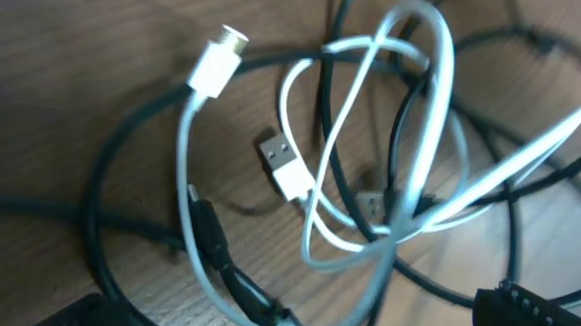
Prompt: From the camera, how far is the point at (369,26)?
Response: roughly 21.6 centimetres

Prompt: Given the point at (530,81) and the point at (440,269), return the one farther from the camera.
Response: the point at (530,81)

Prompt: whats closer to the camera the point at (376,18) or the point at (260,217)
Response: the point at (260,217)

